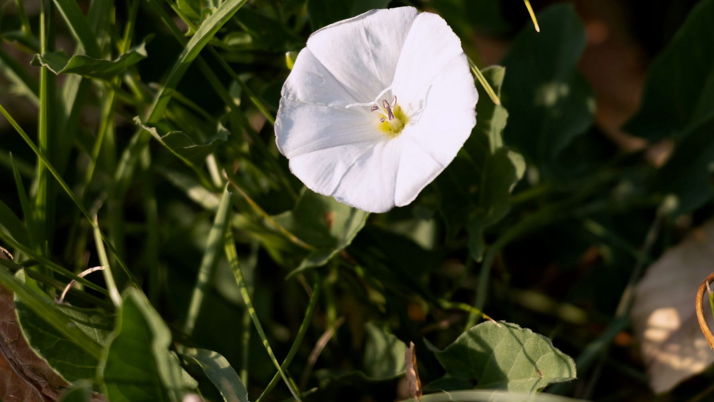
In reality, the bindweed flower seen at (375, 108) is 2.5cm wide.
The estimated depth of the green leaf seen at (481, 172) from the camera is 13.2cm.
